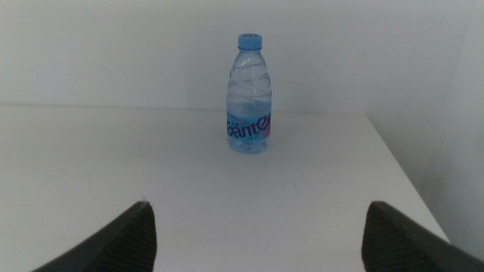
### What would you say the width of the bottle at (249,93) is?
6.3 cm

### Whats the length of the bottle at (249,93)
16.9 cm

